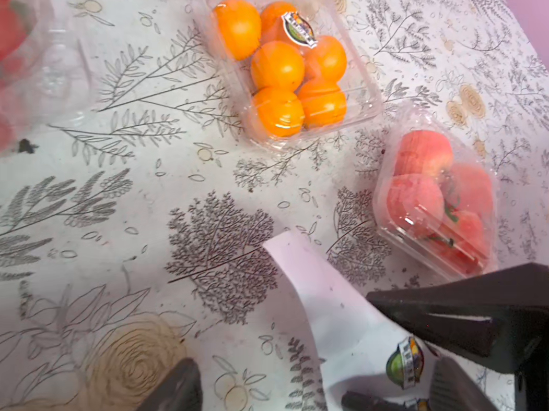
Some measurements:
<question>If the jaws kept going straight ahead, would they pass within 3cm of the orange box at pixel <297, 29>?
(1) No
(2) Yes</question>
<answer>1</answer>
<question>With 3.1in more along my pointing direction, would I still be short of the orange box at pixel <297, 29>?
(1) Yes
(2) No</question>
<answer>1</answer>
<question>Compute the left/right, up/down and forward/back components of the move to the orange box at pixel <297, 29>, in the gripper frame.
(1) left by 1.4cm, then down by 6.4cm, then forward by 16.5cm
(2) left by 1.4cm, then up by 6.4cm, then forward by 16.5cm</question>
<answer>2</answer>
